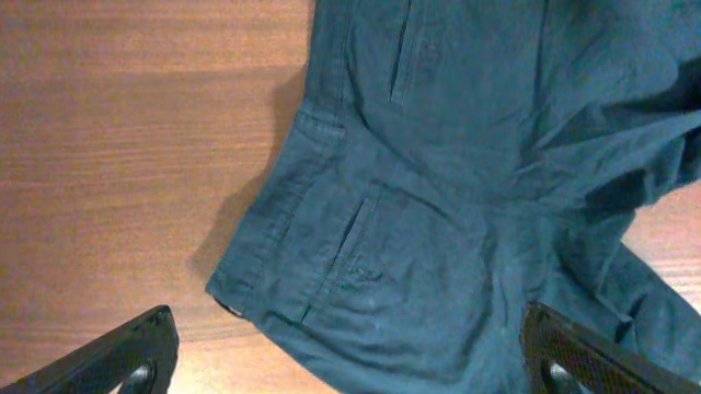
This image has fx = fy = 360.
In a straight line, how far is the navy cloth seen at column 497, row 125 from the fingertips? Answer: 343 millimeters
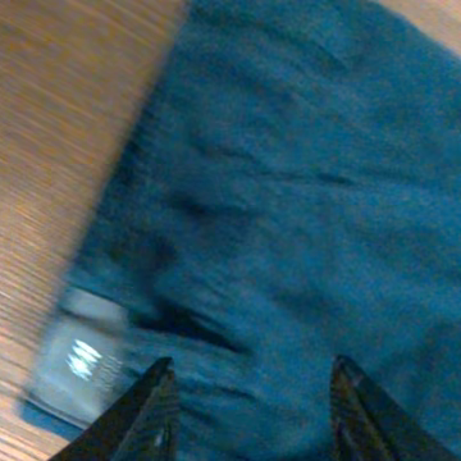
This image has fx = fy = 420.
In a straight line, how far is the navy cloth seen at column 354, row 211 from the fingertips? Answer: 126 millimeters
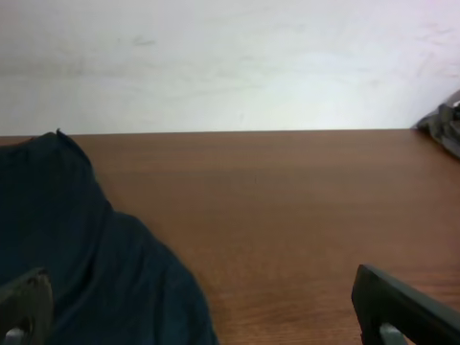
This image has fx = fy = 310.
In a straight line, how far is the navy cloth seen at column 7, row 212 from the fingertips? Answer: 362 millimeters
